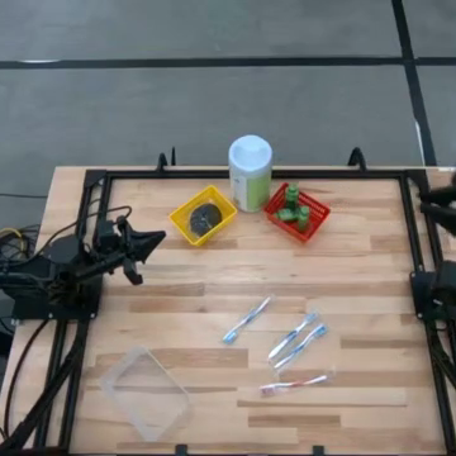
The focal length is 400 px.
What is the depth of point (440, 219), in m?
0.662
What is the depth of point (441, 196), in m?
0.680
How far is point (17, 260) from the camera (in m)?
0.840
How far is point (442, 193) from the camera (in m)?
0.672
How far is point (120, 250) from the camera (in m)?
0.844
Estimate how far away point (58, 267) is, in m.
0.827
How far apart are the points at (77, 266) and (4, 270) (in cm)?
15.9
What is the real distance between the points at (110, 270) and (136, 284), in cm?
8.5
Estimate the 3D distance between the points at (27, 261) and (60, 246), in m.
0.120
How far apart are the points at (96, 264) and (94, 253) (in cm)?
2.3
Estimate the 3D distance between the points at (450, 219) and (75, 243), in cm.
67.9
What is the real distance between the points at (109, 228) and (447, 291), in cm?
74.8
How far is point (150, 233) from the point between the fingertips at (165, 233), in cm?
3.3
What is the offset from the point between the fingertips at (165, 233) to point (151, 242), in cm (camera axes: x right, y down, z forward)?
-2.7, 1.9, -1.6
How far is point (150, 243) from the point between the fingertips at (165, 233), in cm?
4.0
